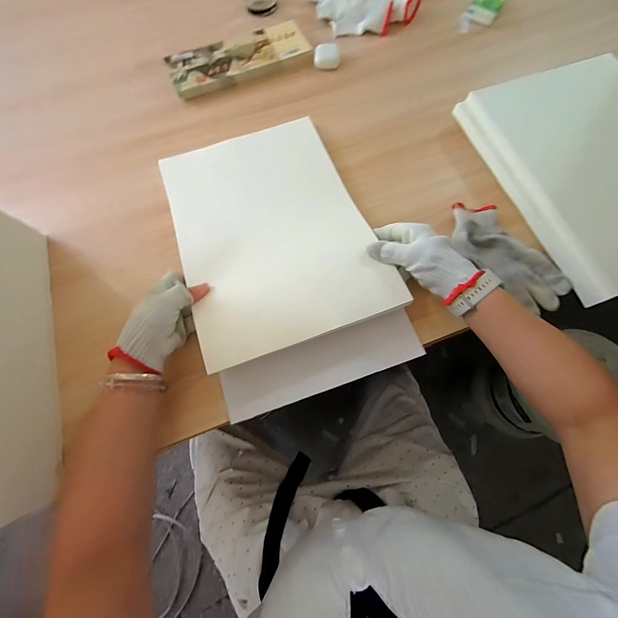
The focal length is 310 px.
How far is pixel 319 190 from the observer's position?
1.599 ft

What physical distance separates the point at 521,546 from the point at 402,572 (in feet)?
0.37

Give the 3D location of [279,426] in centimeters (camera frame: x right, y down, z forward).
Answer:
(-10.8, 42.4, 113.8)

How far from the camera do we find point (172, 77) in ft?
1.81

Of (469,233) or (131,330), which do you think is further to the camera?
(469,233)

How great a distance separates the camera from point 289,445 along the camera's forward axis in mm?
1125

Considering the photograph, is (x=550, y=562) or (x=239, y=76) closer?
(x=550, y=562)

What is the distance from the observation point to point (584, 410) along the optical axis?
302 millimetres

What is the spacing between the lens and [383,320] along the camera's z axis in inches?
16.99

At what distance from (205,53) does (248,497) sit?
79.9cm

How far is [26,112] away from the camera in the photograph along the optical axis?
0.60m

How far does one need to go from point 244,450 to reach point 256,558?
0.19 metres

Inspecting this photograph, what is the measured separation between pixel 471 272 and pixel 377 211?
20.0cm

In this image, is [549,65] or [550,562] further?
[549,65]

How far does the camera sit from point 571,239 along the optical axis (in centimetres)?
41.5

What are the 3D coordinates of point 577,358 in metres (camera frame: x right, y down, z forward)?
(0.271, 0.050, 0.314)

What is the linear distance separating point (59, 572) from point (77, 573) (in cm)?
1.3

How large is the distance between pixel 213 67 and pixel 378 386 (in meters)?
0.73

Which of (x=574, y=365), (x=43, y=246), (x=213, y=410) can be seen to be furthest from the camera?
(x=43, y=246)

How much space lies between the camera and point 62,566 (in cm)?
26.9

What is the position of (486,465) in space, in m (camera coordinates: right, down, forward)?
(0.604, 0.530, 1.067)

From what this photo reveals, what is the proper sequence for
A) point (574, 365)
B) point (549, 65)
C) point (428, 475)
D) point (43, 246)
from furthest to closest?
point (549, 65), point (428, 475), point (43, 246), point (574, 365)

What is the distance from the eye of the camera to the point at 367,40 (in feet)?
1.97
